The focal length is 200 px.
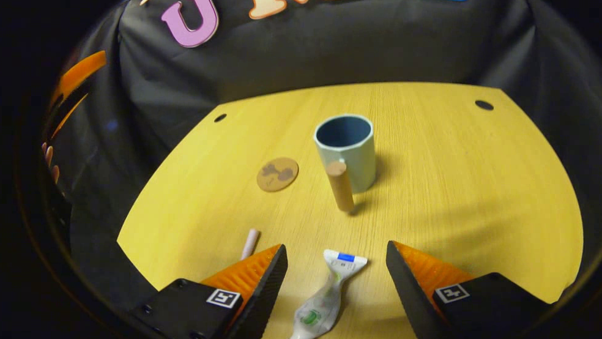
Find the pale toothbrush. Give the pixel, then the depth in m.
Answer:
[249, 242], 0.269 m

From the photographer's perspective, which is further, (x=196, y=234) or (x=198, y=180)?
(x=198, y=180)

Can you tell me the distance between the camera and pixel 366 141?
0.685ft

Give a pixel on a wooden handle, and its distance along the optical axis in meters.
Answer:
(341,185), 0.205 meters

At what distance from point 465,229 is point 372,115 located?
32.9 centimetres

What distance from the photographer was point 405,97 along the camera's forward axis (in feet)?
1.40

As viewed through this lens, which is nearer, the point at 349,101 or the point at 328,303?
the point at 328,303

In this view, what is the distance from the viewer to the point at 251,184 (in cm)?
36.7

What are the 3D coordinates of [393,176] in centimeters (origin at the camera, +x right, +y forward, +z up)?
(14.1, 27.7, -1.3)

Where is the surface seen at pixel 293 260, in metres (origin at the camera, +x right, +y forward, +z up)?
(-0.015, 0.238, -0.138)

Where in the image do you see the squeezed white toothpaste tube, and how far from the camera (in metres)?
(325, 300), 0.169 metres

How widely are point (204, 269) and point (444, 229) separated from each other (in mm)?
370

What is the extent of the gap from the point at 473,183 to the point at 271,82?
67.7 centimetres

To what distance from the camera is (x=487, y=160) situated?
0.22 metres

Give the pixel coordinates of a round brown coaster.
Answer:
[278,174]

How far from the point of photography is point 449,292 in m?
0.05

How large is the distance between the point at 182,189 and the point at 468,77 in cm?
91.8

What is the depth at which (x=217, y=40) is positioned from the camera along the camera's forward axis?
51.3 centimetres

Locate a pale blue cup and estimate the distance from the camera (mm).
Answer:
(344, 151), 213 mm

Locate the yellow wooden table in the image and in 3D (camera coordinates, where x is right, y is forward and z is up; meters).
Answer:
(463, 184), at (0.240, 0.219, -0.028)

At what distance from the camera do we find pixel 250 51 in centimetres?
54.4

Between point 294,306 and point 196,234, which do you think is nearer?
point 294,306

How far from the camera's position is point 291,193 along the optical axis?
32.1 cm
